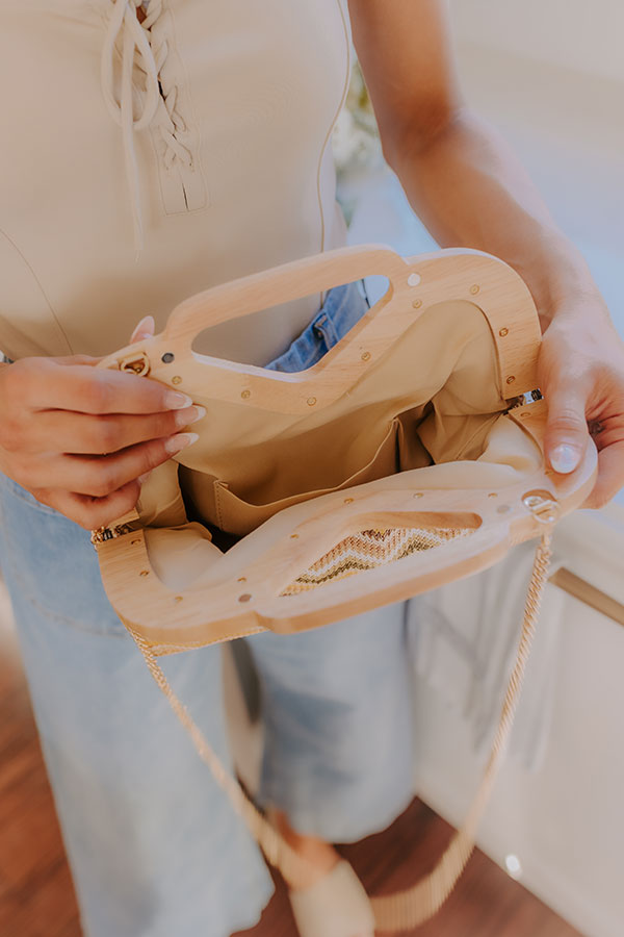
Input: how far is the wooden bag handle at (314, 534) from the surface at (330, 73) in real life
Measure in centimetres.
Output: 30 centimeters
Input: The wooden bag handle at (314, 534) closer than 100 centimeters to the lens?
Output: yes
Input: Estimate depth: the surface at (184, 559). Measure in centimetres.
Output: 63 centimeters
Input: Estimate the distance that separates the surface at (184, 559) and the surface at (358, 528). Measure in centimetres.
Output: 10 centimeters
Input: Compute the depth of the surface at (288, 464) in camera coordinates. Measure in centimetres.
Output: 71 centimeters
